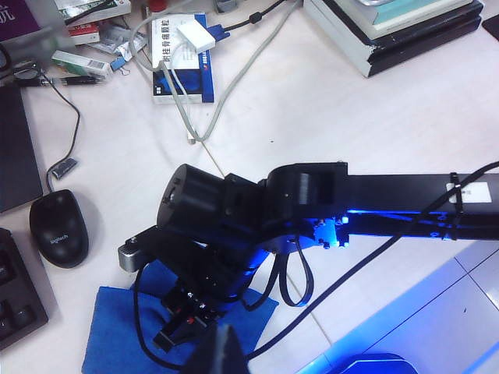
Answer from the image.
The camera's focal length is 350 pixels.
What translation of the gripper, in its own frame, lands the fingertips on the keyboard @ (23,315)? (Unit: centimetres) left 26.0 centimeters, down 24.6 centimeters, forward 21.8 centimeters
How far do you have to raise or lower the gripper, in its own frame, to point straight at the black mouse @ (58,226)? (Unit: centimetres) down 18.2 centimeters
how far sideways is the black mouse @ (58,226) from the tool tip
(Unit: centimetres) left 24.5 centimeters
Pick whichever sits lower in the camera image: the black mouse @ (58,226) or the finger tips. the finger tips
